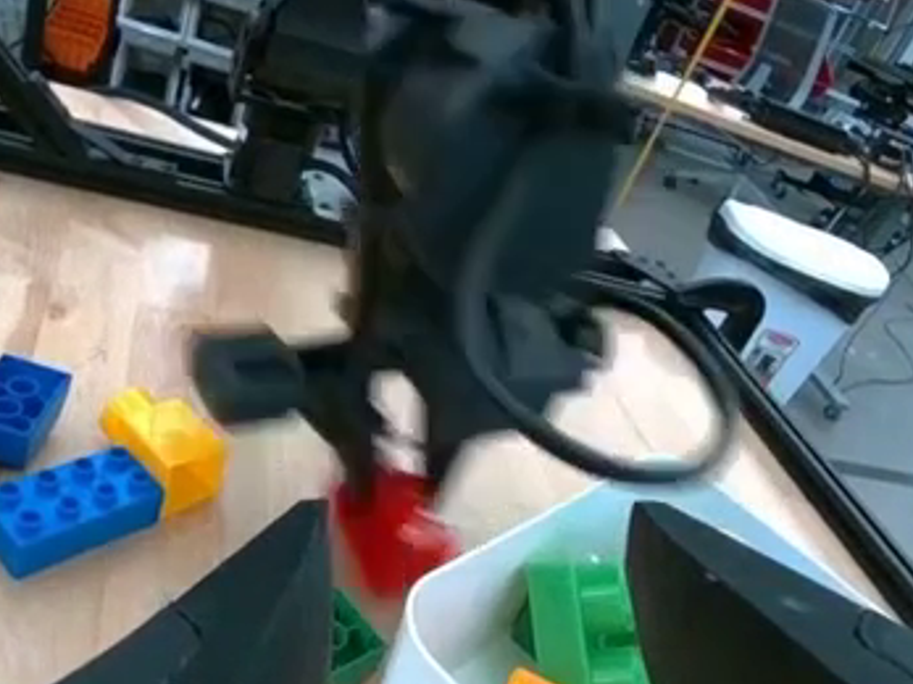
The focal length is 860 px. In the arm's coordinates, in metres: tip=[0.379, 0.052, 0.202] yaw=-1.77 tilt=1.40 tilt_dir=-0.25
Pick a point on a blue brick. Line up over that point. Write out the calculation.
Blue brick: pixel (82, 503)
Spot straight below the gripper: below the picture
Offset right in the picture: about -0.094 m
Offset up in the picture: about 0.178 m
Picture right, in the arm's axes = (cos(yaw), sin(yaw)) = (cos(-1.77), sin(-1.77)) = (-0.198, -0.980)
Picture up, in the arm's axes = (-sin(yaw), cos(yaw)) = (0.980, -0.198)
Move = offset right * picture right + offset up * picture up = -0.094 * (-0.198, -0.980) + 0.178 * (0.980, -0.198) = (0.193, 0.057) m
Target = tip + move = (0.379, 0.052) + (0.193, 0.057) = (0.572, 0.109) m
Length of the move = sqrt(0.193^2 + 0.057^2) = 0.201 m
Lined up already (within 0.02 m)? 0.201 >= 0.02, so no
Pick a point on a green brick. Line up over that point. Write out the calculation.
Green brick: pixel (588, 653)
Spot straight below the gripper: below the picture
Offset right in the picture: about 0.104 m
Offset up in the picture: about 0.141 m
Picture right, in the arm's axes = (cos(yaw), sin(yaw)) = (cos(-1.77), sin(-1.77)) = (-0.198, -0.980)
Picture up, in the arm's axes = (-sin(yaw), cos(yaw)) = (0.980, -0.198)
Move = offset right * picture right + offset up * picture up = 0.104 * (-0.198, -0.980) + 0.141 * (0.980, -0.198) = (0.118, -0.130) m
Target = tip + move = (0.379, 0.052) + (0.118, -0.130) = (0.497, -0.078) m
Length of the move = sqrt(0.118^2 + (-0.130)^2) = 0.176 m
Lined up already (within 0.02 m)? 0.176 >= 0.02, so no
